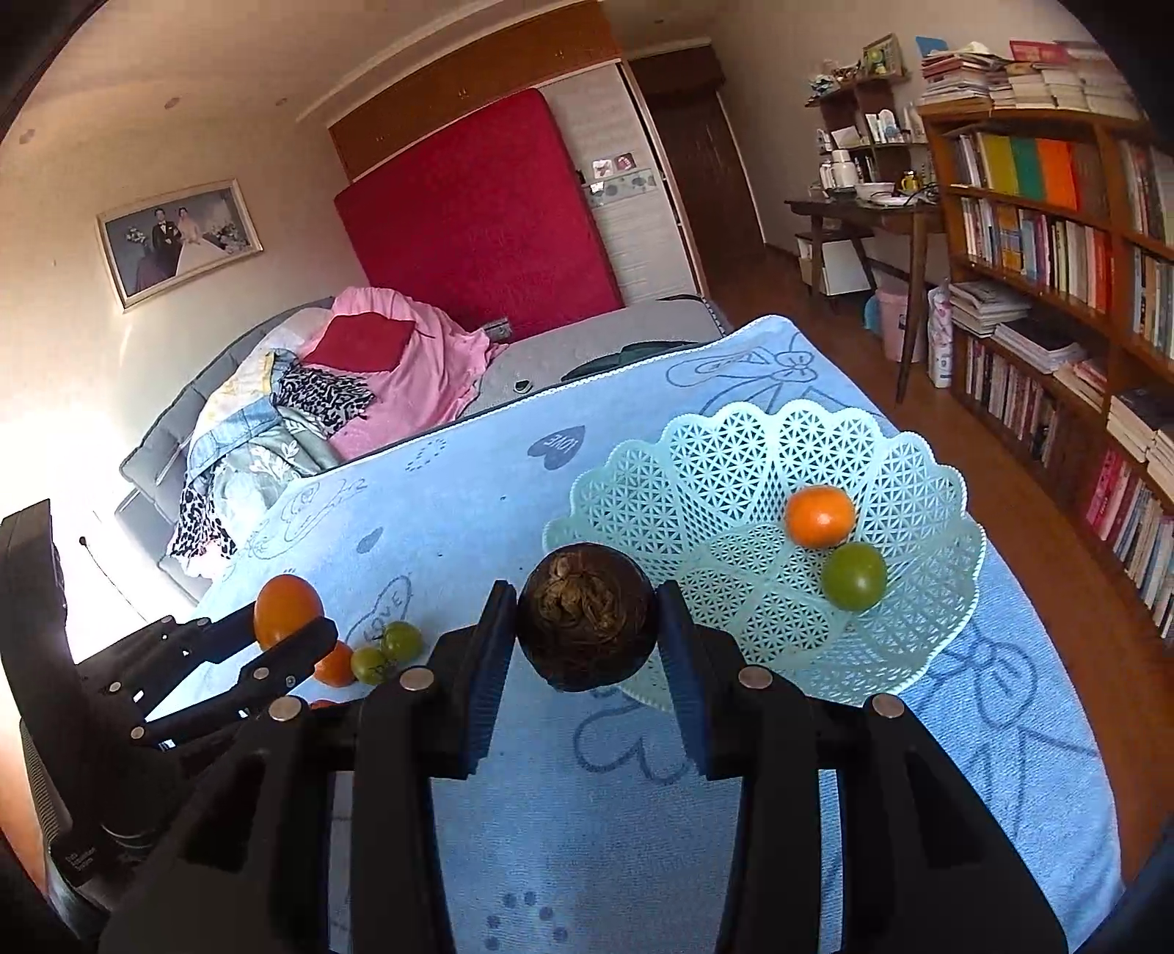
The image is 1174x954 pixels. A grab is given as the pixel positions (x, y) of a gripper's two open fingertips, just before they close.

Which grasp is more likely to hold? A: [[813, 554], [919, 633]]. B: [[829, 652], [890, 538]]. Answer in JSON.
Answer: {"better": "B", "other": "blocked"}

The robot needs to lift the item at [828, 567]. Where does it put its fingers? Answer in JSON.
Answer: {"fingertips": [[800, 586], [905, 589]]}

